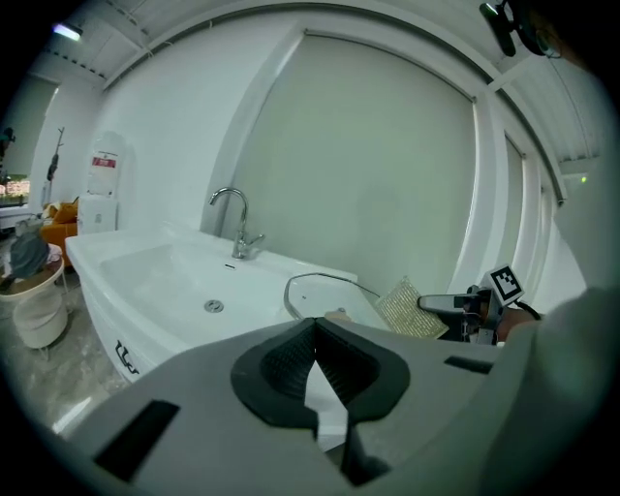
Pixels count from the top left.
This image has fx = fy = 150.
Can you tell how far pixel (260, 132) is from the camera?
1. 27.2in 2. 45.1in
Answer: 1
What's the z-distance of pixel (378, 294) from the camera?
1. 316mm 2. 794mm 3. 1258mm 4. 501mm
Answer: 2
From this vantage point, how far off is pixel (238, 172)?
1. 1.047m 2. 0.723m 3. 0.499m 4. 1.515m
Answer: 2
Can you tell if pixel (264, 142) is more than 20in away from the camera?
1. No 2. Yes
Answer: 2
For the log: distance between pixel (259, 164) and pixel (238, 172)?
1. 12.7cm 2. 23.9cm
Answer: 1
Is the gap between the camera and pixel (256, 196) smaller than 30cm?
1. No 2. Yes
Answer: 1
